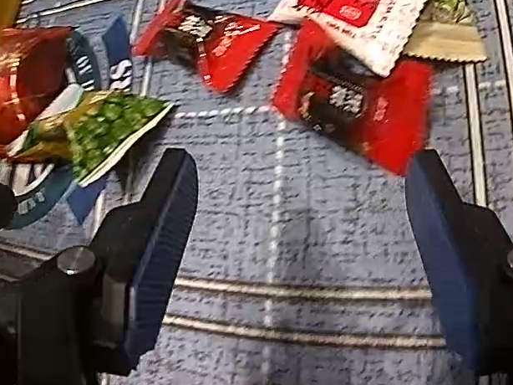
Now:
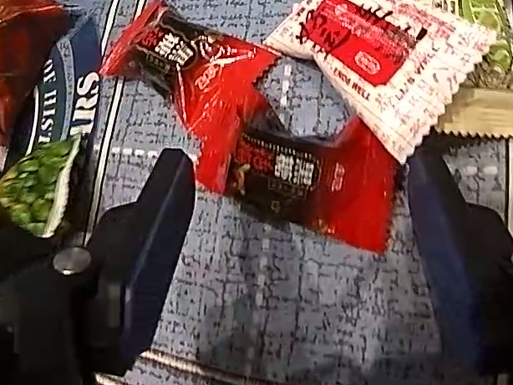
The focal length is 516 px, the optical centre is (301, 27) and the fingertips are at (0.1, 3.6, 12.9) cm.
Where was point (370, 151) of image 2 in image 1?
[360, 75]
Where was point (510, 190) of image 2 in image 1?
[470, 102]
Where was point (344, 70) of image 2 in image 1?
[334, 21]
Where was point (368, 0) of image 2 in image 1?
out of view
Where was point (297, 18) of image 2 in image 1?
out of view
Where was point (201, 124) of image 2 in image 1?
[221, 82]
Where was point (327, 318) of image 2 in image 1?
[333, 222]
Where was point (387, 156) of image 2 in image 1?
[373, 75]
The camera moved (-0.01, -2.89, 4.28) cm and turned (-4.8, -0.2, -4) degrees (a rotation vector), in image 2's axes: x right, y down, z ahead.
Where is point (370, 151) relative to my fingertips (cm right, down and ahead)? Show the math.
In image 1: (360, 75)
Lens distortion: small
Corrected for the turn = (360, 75) rotated by (4.8, 0.2, 4) degrees = (360, 36)
Shift in y = 36 − 151 = -115 px
Pixels from centre = 36 − 27 = 9 px
Depth = (focal length × move down − pixels from centre × move ahead) / shift = (516 × (-2.89) − 9 × 4.28) / (-115) = (-1491.24 − 38.52) / (-115) = -1529.76 / (-115) = 13.3 cm
Right of the camera = (x − centre x) × depth / focal length = (370 − 301) × 13.3 / 516 = 1.8 cm
Down from the camera = (y − centre y) × depth / focal length = (151 − 27) × 13.3 / 516 = 3.2 cm
From the fingertips = (right, down, depth) − fingertips = (1.8, 3.2, 13.3) − (0.1, 3.6, 12.9) = (1.7, -0.4, 0.4) cm
Would the fingertips close on that exact spot? yes
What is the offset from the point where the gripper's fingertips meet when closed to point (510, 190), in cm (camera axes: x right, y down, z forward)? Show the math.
In image 1: (470, 102)
Lens distortion: too large to triangulate
Depth ≈ 12.7 cm
Right of the camera ≈ 5.7 cm
Down from the camera ≈ 4.4 cm
From the fingertips = (right, down, depth) − fingertips = (5.7, 4.4, 12.7) − (0.1, 3.6, 12.9) = (5.6, 0.8, -0.2) cm
Would the fingertips close on that exact spot? no
